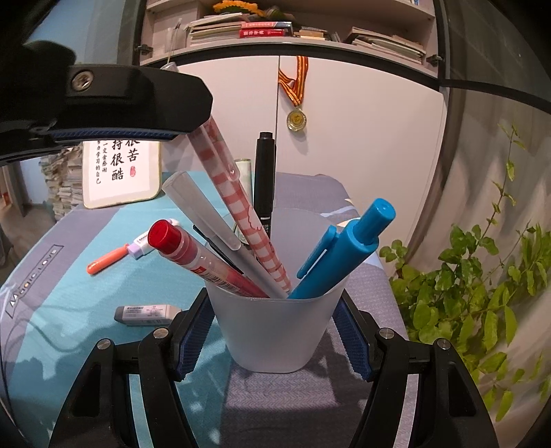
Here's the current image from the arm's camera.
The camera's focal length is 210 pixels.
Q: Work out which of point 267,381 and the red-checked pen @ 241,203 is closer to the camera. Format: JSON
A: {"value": "red-checked pen @ 241,203"}
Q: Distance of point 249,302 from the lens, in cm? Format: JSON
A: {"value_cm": 7.9}
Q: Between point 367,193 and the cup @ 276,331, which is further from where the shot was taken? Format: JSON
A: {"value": "point 367,193"}
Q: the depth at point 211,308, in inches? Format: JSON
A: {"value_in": 4.1}
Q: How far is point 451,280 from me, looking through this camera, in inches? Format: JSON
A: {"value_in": 10.6}
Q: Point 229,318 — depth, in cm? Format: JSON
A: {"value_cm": 9.3}
